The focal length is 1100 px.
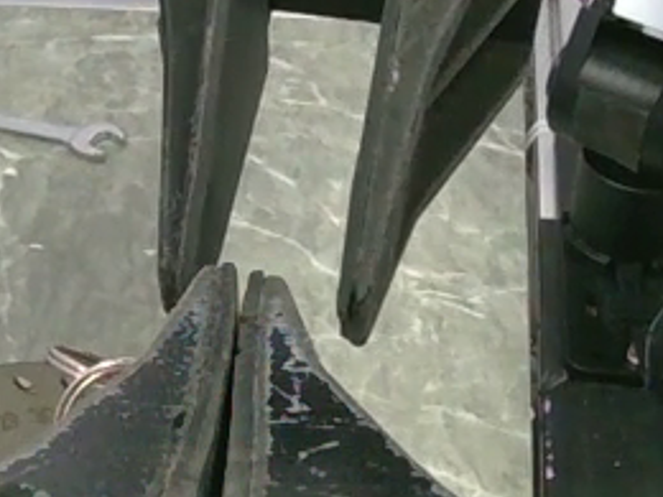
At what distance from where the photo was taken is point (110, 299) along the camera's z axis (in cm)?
60.2

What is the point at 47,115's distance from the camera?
0.722 metres

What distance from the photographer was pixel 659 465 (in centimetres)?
51.7

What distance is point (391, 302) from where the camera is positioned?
59.8 centimetres

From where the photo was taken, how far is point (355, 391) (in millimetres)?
555

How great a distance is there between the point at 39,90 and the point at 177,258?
0.614 m

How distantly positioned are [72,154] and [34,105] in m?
0.063

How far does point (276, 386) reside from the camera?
10.1cm

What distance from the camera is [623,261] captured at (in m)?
0.582

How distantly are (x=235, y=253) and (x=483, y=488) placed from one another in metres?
0.198

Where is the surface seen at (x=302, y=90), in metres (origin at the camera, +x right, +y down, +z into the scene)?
(-0.020, -0.108, 0.741)

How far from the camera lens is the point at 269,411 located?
95 mm

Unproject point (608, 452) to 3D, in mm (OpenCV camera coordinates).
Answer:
(127, 93, 522)

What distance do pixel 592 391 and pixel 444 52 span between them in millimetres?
409

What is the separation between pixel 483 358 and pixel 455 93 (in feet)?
1.275

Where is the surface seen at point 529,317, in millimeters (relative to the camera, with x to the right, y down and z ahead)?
(104, 35, 591)

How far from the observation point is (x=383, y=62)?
0.163 m

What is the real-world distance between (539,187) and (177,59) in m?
0.520
